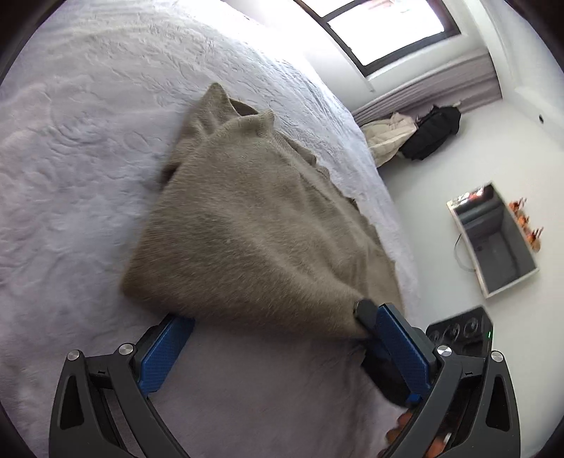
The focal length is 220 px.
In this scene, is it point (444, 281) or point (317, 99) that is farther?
point (444, 281)

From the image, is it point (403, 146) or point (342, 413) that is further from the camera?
point (403, 146)

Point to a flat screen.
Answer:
[494, 243]

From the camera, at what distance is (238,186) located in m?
0.154

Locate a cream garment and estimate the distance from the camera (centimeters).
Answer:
(388,136), 156.1 centimeters

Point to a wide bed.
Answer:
(88, 148)

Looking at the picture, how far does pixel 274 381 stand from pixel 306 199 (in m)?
0.176

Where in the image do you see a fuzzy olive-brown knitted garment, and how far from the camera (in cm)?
[254, 218], 15.1 cm

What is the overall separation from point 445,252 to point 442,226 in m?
0.211

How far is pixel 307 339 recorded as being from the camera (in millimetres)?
157

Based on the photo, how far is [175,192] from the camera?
0.112 meters

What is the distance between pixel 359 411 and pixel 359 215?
314mm

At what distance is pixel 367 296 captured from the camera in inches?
9.78

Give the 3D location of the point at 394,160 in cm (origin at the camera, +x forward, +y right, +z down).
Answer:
(184.4, 107.8, -78.4)

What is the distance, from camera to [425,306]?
113.7 cm

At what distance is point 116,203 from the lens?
0.325ft

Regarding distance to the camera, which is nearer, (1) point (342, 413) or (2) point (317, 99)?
(1) point (342, 413)

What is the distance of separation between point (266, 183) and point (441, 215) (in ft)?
5.342

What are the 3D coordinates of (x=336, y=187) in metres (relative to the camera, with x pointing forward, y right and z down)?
(0.368, 0.091, -0.093)

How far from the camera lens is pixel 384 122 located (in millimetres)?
1669

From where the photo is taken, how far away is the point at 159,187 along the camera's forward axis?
127 mm

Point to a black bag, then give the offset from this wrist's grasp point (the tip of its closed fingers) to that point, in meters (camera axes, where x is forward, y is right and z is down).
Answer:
(434,132), offset (1.260, 1.300, -0.971)
